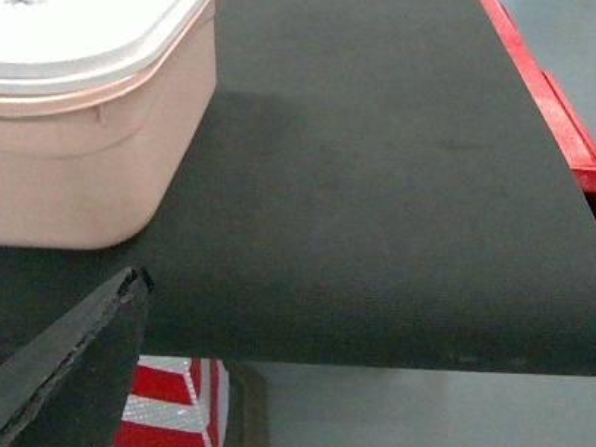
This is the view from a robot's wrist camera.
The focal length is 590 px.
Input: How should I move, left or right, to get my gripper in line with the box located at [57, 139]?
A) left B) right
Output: A)
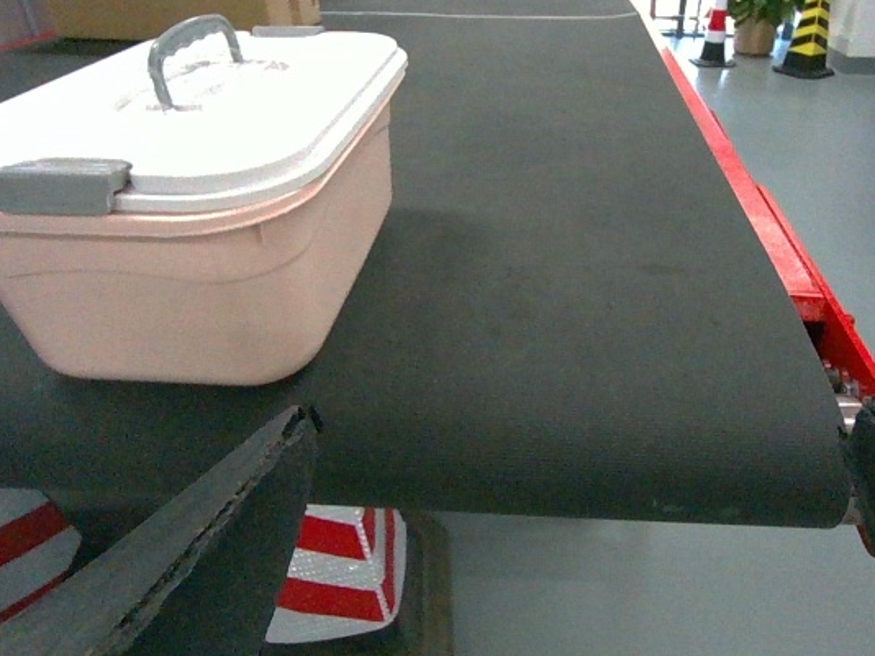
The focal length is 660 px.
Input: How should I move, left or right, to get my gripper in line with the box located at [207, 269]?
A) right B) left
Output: B)
